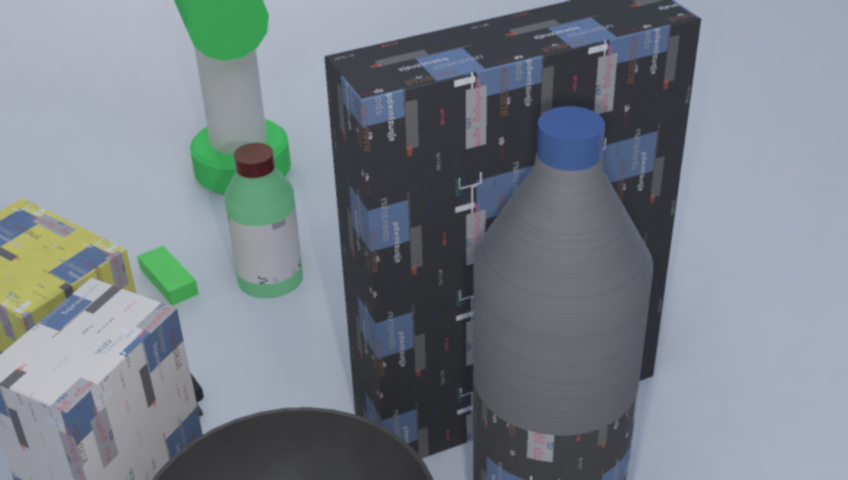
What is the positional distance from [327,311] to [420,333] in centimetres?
20.6

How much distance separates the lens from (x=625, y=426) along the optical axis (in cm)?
58.8

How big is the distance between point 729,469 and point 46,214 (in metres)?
0.52

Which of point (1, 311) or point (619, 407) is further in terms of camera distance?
point (1, 311)

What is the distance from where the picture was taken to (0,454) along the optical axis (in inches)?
30.53

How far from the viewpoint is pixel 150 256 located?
927 millimetres

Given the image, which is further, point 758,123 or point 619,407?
point 758,123

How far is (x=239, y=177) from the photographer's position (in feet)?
2.80

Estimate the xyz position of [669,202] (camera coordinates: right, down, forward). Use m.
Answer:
(0.158, -0.024, 0.724)

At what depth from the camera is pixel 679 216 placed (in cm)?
97.8

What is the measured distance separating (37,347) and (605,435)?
311mm

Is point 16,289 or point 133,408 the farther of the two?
point 16,289

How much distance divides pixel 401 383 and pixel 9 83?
0.70 meters

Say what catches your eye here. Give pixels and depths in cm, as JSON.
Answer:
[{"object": "box", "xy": [462, 161], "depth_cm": 63.4}, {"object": "block", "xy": [168, 275], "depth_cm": 90.6}]

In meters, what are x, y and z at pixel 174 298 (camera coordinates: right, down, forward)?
(-0.198, 0.046, 0.896)

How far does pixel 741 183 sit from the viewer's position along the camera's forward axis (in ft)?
3.33

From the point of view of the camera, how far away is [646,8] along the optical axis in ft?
2.17

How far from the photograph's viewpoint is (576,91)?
2.102ft
